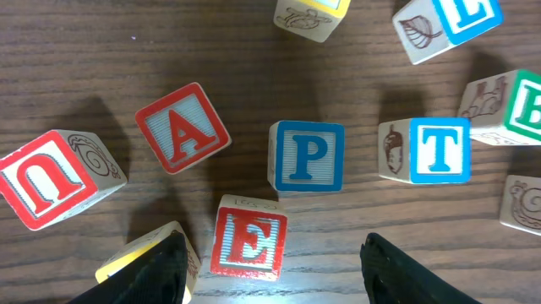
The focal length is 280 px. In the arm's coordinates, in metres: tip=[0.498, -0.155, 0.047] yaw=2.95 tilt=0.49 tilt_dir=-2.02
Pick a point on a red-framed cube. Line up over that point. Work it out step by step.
Red-framed cube: at (250, 232)
Going straight down, the gripper lands at: (263, 233)
Offset right in the picture ≈ -0.005 m
Offset up in the picture ≈ 0.001 m
Picture right, in the arm's axes = (cos(yaw), sin(yaw)) = (cos(2.95), sin(2.95)) = (-0.982, 0.190)
Picture up, in the arm's axes = (-sin(yaw), cos(yaw)) = (-0.190, -0.982)
Move = offset right * picture right + offset up * picture up = -0.005 * (-0.982, 0.190) + 0.001 * (-0.190, -0.982) = (0.005, -0.002) m
New position = tip + move = (0.498, -0.155) + (0.005, -0.002) = (0.503, -0.157) m
Distance to move = sqrt(0.005^2 + (-0.002)^2) = 0.005 m
Lined up before the move (within 0.02 m)? 0.005 < 0.02, so yes
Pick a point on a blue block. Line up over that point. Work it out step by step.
Blue block: at (308, 147)
Going straight down, the gripper lands at: (263, 233)
Offset right in the picture ≈ 0.019 m
Offset up in the picture ≈ 0.037 m
Picture right, in the arm's axes = (cos(yaw), sin(yaw)) = (cos(2.95), sin(2.95)) = (-0.982, 0.190)
Picture up, in the arm's axes = (-sin(yaw), cos(yaw)) = (-0.190, -0.982)
Move = offset right * picture right + offset up * picture up = 0.019 * (-0.982, 0.190) + 0.037 * (-0.190, -0.982) = (-0.026, -0.033) m
New position = tip + move = (0.498, -0.155) + (-0.026, -0.033) = (0.472, -0.188) m
Distance to move = sqrt((-0.026)^2 + (-0.033)^2) = 0.042 m
Lined up before the move (within 0.02 m)? 0.042 >= 0.02, so no
